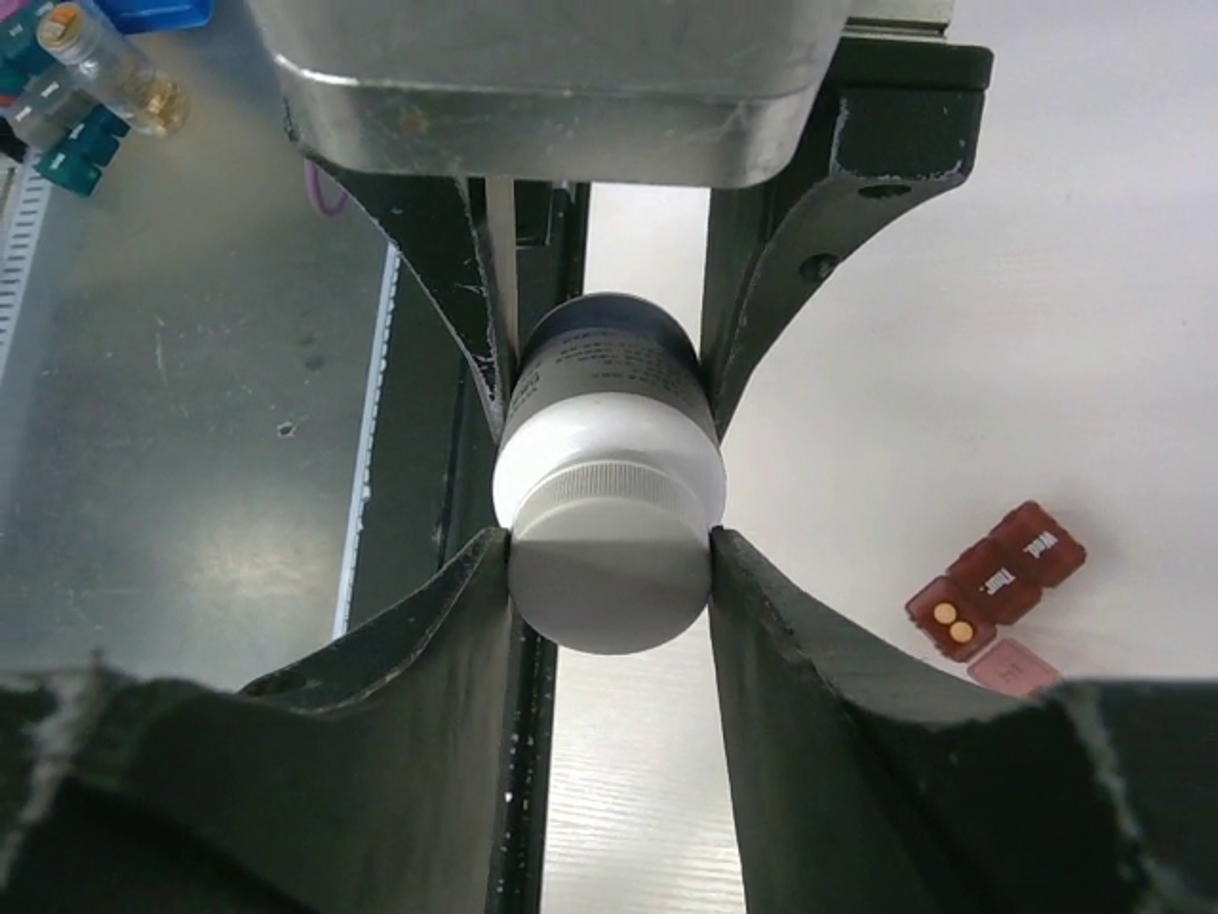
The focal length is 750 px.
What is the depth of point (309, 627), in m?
0.475
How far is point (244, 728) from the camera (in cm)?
4.4
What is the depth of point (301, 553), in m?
0.489
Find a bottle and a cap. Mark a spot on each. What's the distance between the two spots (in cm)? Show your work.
Bottle: pixel (611, 480), depth ≈ 13.8 cm
Cap: pixel (611, 537), depth ≈ 13.8 cm
Gap in the image plane ≈ 1.1 cm
Depth gap = 13.8 - 13.8 = 0.0 cm
Total distance = √(gap in the image plane² + depth gap²) = √(1.1² + 0.0²) = 1.1 cm
